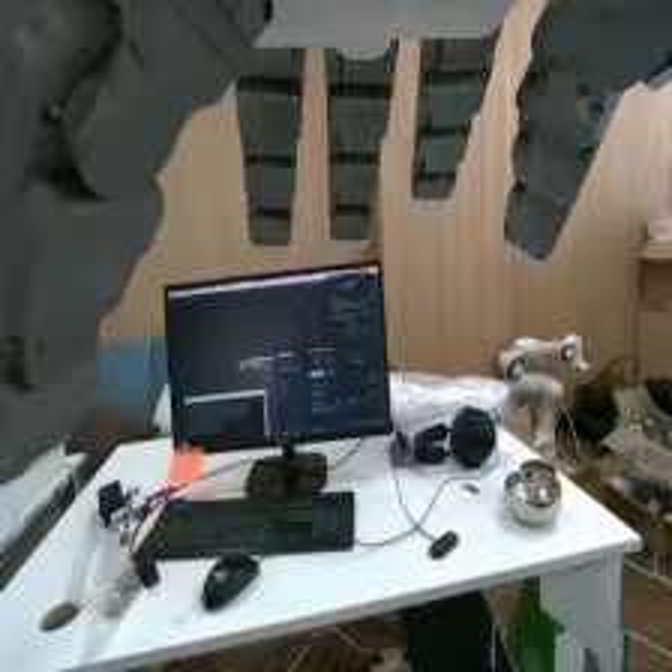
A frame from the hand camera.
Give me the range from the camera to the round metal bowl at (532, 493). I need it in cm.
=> About 83.1 centimeters from the camera.
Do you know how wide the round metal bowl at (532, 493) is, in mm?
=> The round metal bowl at (532, 493): about 101 millimeters.
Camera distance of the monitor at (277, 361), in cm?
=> Depth: 101.9 centimeters.
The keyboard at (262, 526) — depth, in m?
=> Maybe 0.868 meters.
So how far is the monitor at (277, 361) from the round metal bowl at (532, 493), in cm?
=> It's about 60.9 centimeters.
